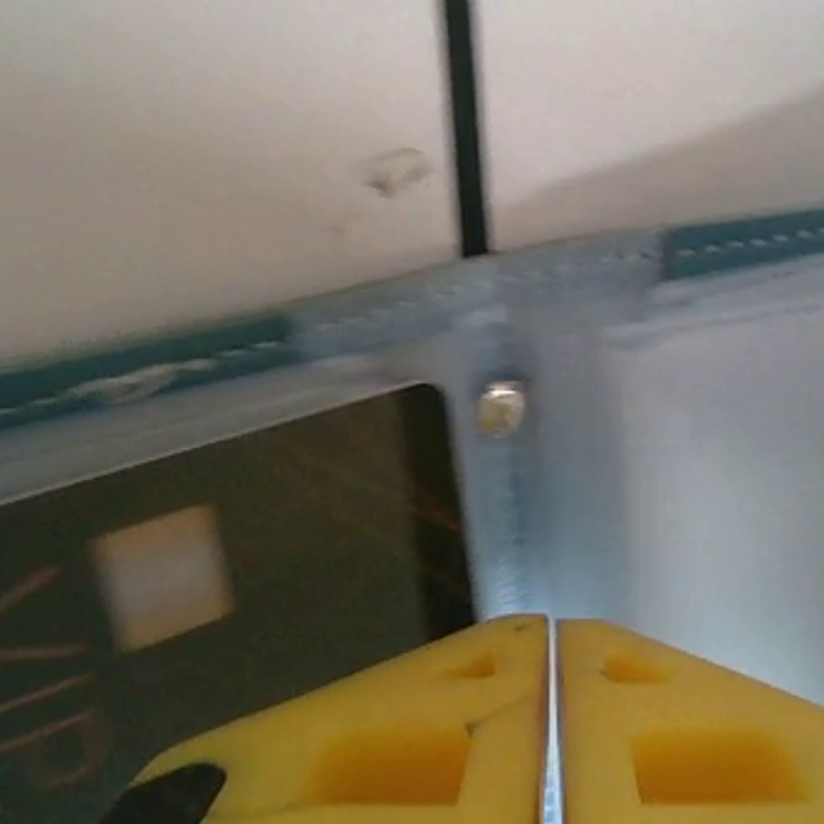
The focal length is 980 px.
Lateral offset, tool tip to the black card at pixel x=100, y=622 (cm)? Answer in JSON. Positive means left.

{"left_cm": 3.7}

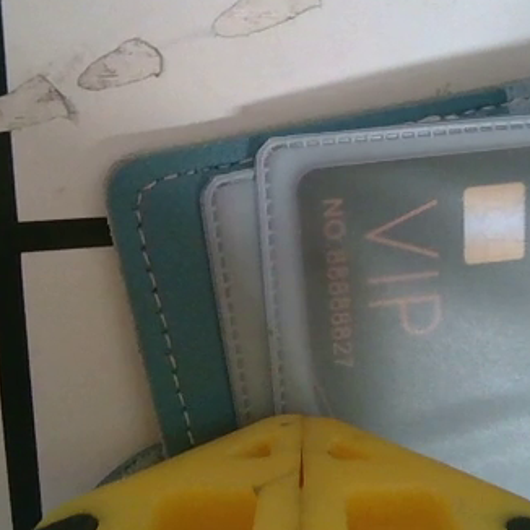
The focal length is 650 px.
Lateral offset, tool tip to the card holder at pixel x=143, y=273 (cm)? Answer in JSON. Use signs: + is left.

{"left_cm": 2.0}

